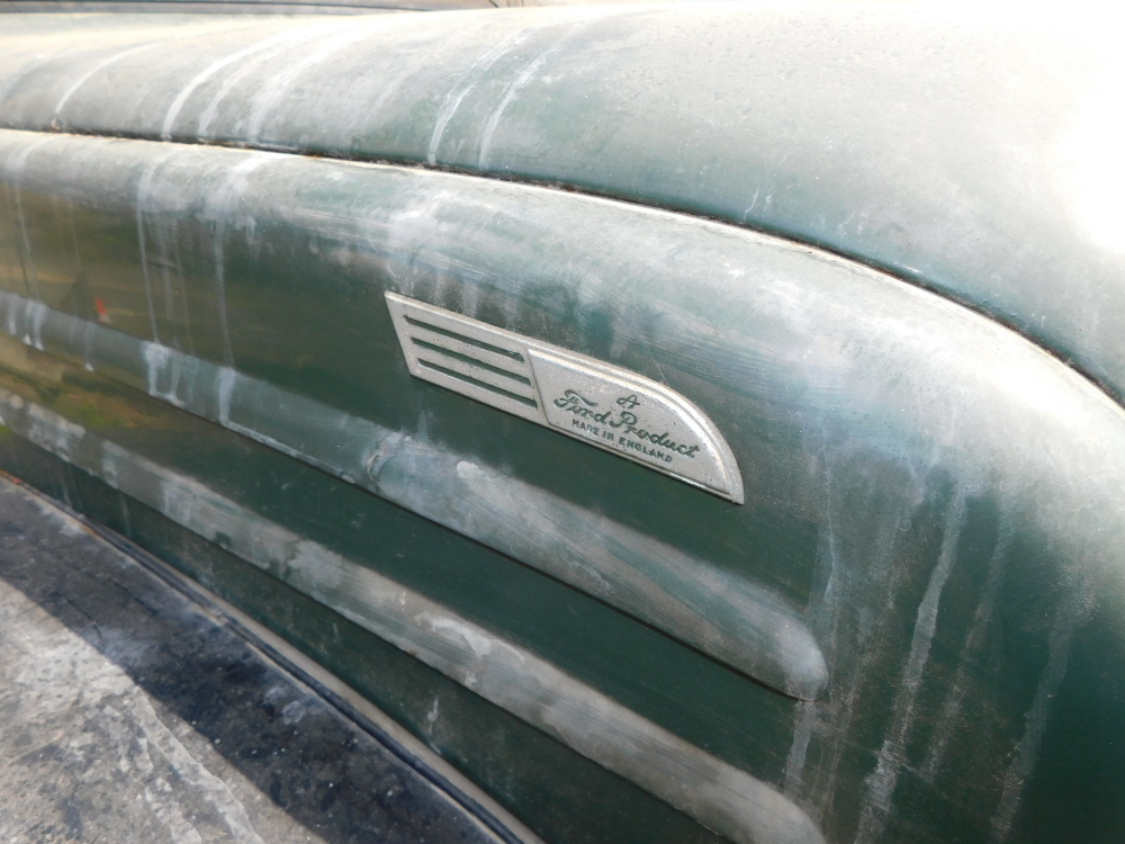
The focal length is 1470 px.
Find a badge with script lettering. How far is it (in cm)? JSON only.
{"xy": [566, 394], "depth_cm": 47.3}
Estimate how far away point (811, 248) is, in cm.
45.0
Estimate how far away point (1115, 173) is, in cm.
41.7
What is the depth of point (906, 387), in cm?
41.5
